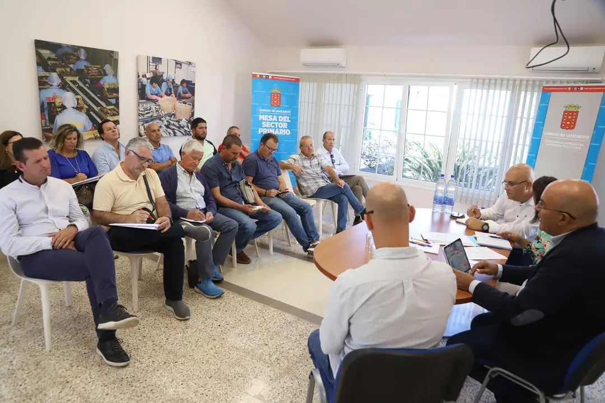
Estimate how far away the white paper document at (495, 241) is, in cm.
255.3
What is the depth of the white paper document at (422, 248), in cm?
234.4
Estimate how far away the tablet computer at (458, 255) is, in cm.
207.2
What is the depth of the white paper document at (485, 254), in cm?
230.1
